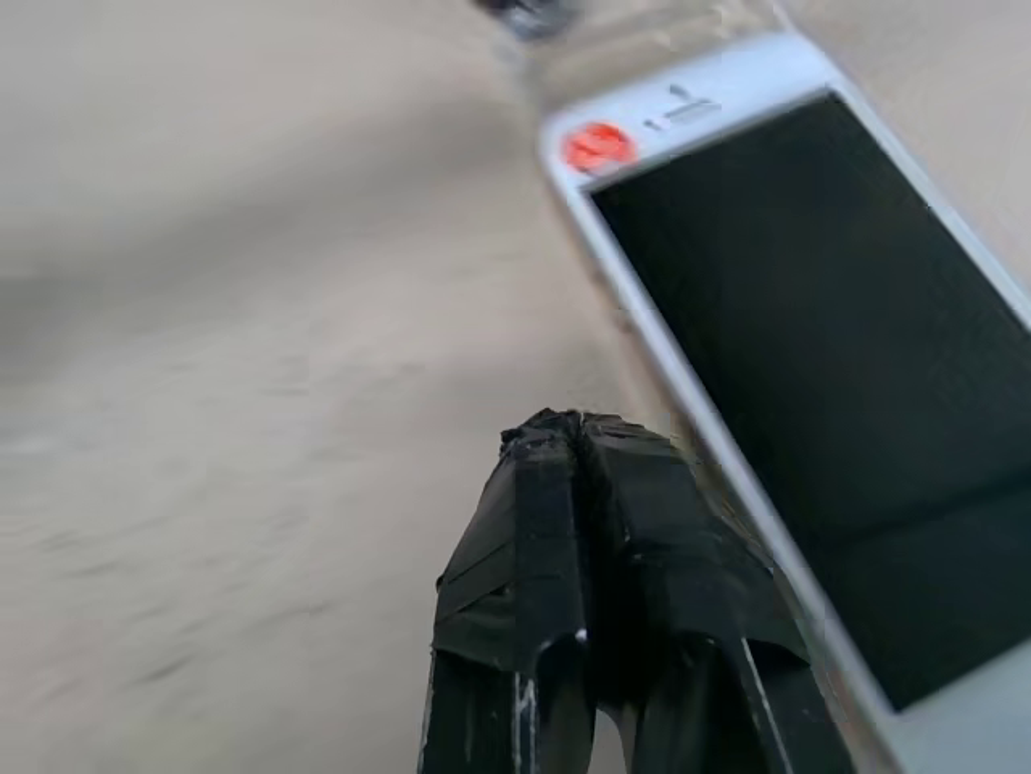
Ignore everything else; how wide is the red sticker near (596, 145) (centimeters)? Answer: Just about 1.3 cm.
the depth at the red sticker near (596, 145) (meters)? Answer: 0.125 m.
